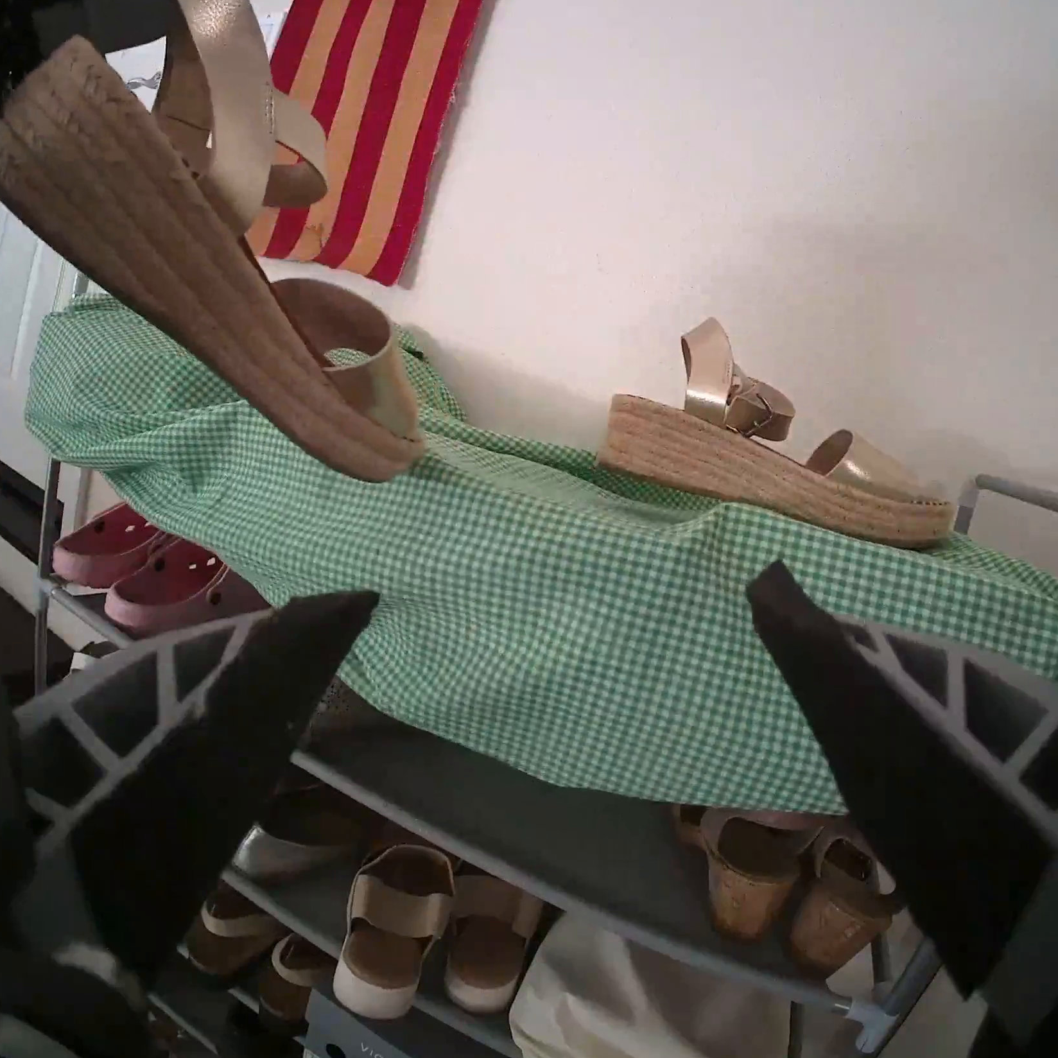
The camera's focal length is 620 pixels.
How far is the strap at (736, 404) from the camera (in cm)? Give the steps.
Real size ≈ 9.2 cm
Endpoints: (681, 344), (769, 440)
Size in the image = √((769 − 681)² + (440 − 344)²) = 130 px
Distance from the camera = focal length × real size / size in the image = 620 × 9.2 / 130 = 43.9 cm
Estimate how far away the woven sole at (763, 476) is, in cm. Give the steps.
Real size ≈ 24.5 cm
Endpoints: (607, 427), (947, 534)
Size in the image = √((947 − 607)² + (534 − 427)²) = 356 px
Distance from the camera = focal length × real size / size in the image = 620 × 24.5 / 356 = 42.7 cm
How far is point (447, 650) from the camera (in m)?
0.360
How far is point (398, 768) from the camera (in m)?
0.487
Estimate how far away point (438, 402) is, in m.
0.716
